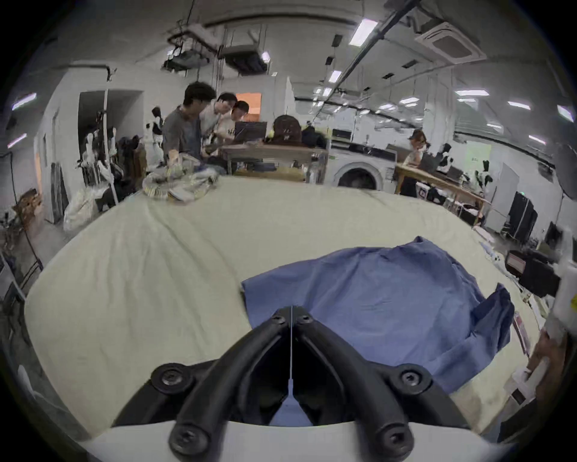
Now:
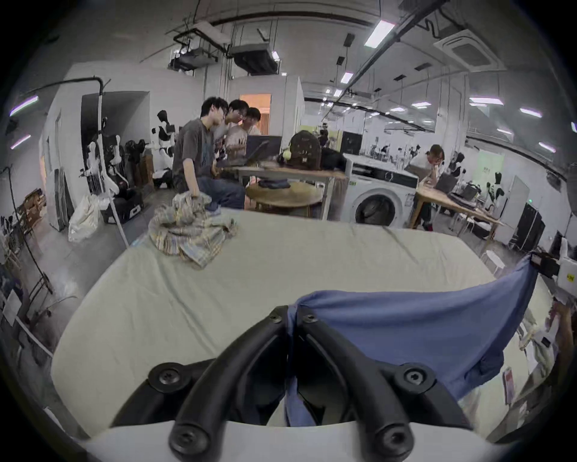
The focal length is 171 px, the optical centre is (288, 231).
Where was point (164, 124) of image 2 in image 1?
[158, 119]
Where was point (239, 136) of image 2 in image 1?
[229, 127]
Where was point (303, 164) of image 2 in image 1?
[285, 141]
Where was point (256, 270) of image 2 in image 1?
[234, 205]
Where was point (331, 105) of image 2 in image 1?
[321, 104]
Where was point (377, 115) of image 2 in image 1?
[367, 113]
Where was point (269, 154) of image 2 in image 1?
[255, 137]
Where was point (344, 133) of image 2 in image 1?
[334, 131]
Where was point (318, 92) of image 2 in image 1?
[308, 92]
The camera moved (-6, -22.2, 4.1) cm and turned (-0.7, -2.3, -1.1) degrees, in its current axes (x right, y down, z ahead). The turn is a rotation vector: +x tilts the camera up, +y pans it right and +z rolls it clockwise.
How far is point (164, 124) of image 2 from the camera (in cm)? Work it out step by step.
In image 1: (158, 119)
Lens distortion: too large to triangulate
Depth by eye: about 216.4 cm
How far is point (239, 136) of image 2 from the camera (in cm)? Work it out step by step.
In image 1: (229, 127)
Lens distortion: too large to triangulate
Depth by eye: about 163.6 cm
